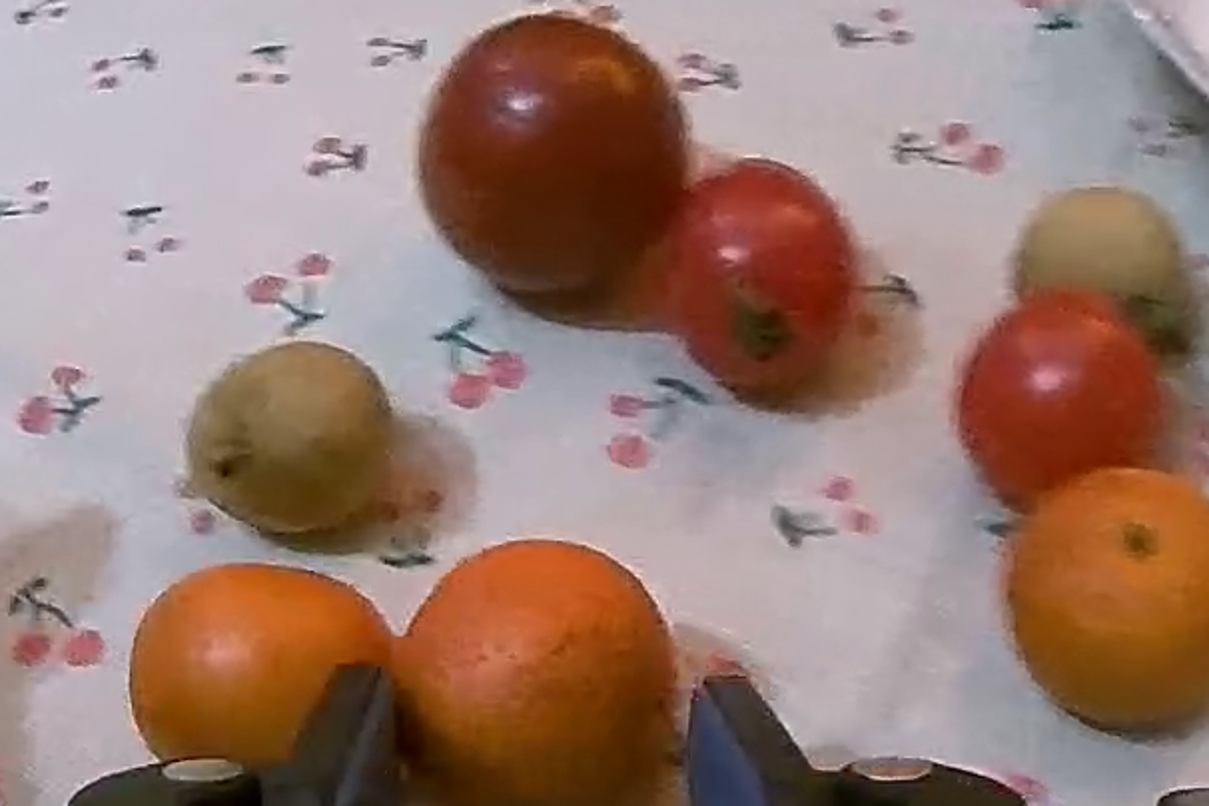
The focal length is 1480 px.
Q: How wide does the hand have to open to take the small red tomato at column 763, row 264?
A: 2.9 centimeters
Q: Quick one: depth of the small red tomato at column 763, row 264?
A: 19.7 centimeters
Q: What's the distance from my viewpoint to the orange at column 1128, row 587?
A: 16.0 centimeters
